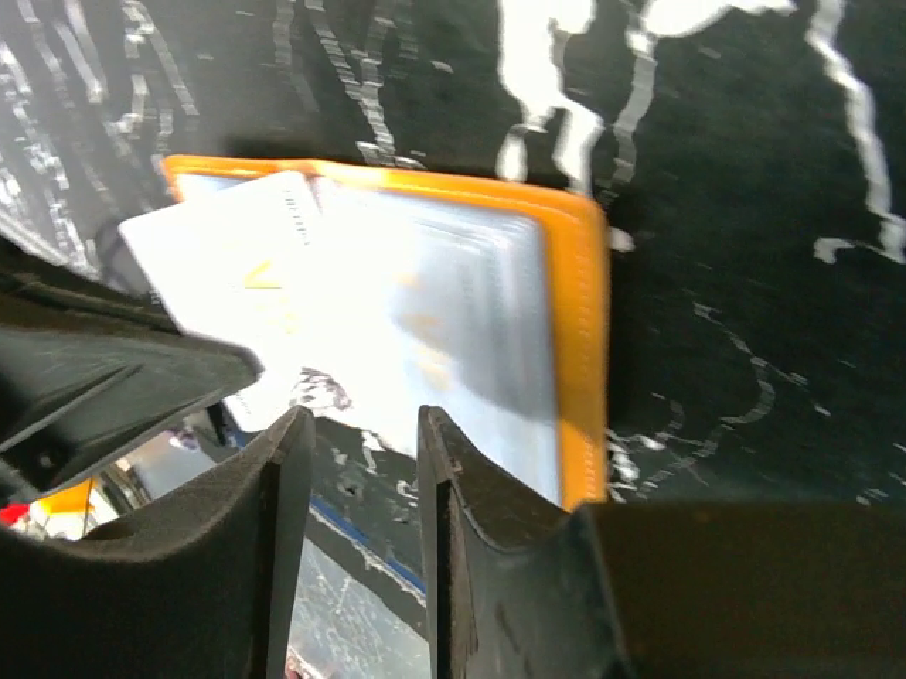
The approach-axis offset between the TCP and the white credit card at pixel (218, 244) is 5.7cm.
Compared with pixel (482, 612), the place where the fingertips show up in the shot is higher.
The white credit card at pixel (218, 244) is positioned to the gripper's left.
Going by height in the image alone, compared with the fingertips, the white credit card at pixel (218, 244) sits higher.
